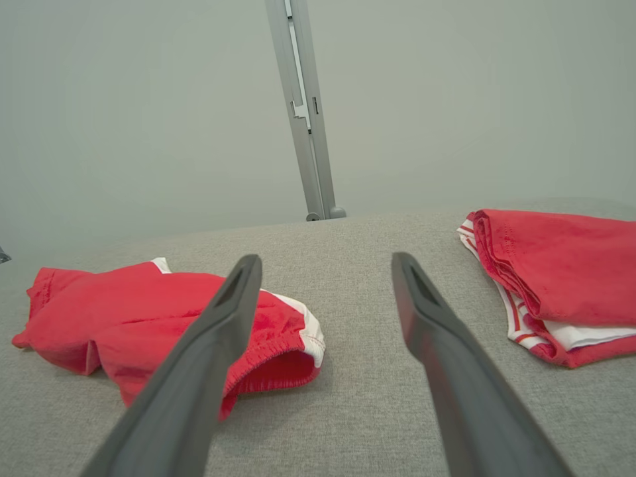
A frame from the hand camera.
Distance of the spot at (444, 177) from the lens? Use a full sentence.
Measured from the camera, the spot at (444, 177) is 75.8 cm away.
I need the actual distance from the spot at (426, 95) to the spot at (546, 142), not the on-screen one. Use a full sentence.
The segment joining the spot at (426, 95) and the spot at (546, 142) has a length of 28.3 cm.
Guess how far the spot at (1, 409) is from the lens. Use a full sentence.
The image puts the spot at (1, 409) at a depth of 25.8 cm.
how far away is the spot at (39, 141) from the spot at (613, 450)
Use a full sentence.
The real-world distance between the spot at (613, 450) and the spot at (39, 141) is approximately 111.7 cm.
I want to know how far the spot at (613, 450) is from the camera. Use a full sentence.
The spot at (613, 450) sits 17.3 cm from the camera.
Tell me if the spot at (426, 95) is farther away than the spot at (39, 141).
No.
